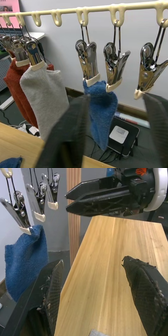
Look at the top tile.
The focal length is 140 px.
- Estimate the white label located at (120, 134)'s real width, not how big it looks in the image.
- Maybe 106 millimeters.
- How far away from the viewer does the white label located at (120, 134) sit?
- The camera is 949 millimeters from the white label located at (120, 134).
